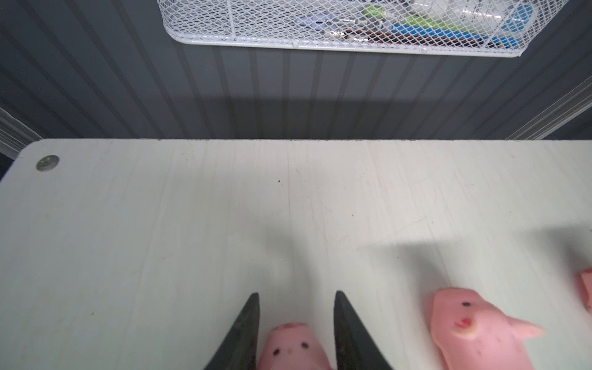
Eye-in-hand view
* **lens-to-spot at pixel [166, 175] distance:** 0.136 m
* **the pink pig at pixel [293, 346] depth from viewpoint:** 0.075 m
* **the spot at pixel [397, 248] distance to camera:** 0.124 m
* **viewer distance to the spot at pixel [487, 345]:** 0.084 m
* **3D distance between the spot at pixel [166, 175] and the pink pig at pixel [293, 346]:** 0.119 m
